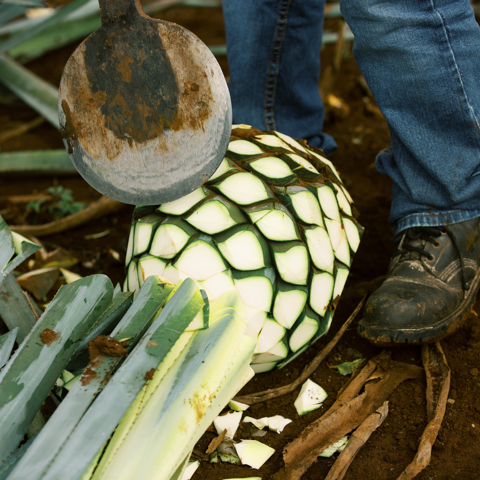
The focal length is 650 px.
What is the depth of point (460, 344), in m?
1.12
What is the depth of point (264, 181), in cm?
104.8
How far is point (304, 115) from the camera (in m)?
1.46
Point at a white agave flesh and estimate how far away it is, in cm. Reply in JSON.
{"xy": [244, 188], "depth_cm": 102.6}
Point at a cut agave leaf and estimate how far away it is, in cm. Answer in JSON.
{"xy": [216, 215], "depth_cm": 100.3}
